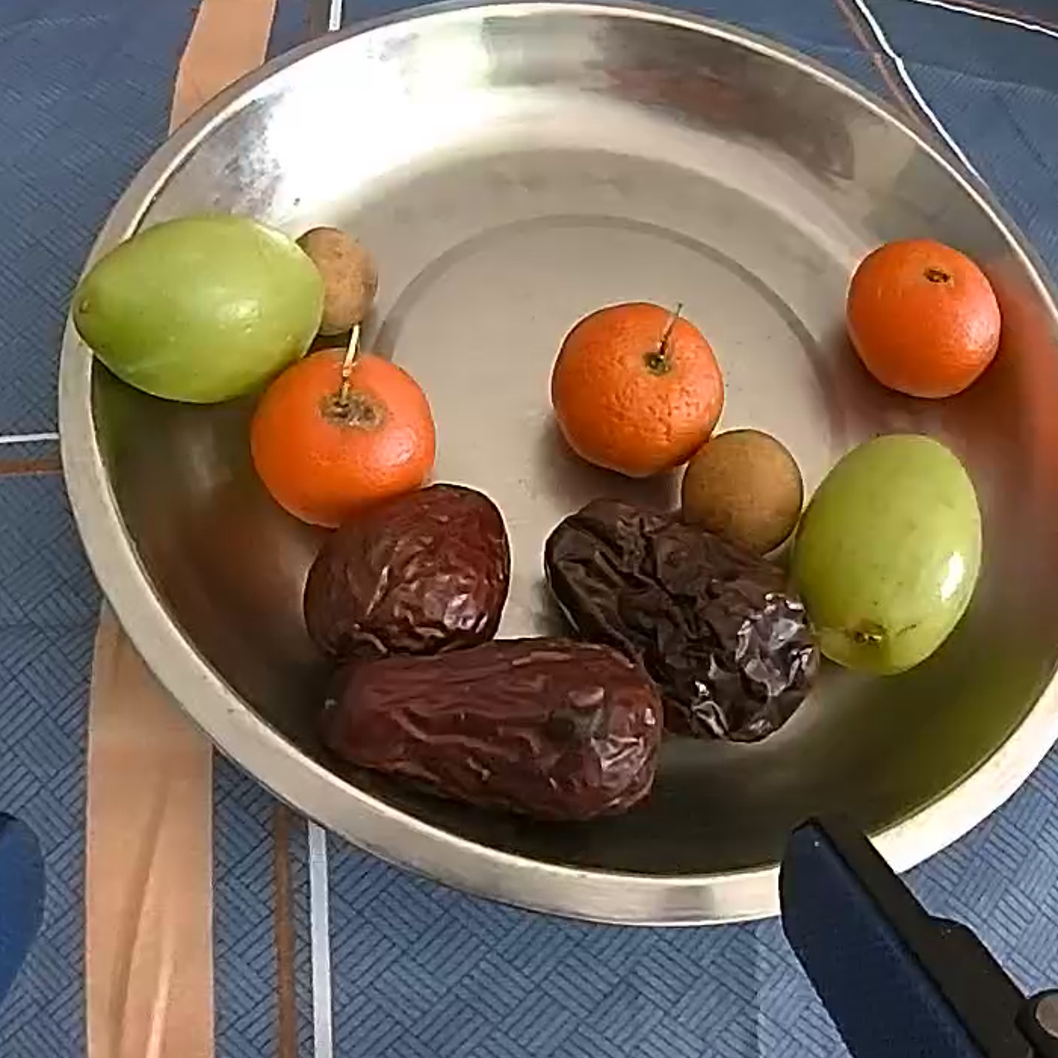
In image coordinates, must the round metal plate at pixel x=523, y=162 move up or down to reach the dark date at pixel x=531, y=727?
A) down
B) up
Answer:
A)
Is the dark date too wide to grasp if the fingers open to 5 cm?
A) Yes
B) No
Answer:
B)
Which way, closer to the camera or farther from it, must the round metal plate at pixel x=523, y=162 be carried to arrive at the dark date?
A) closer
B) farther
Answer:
A)
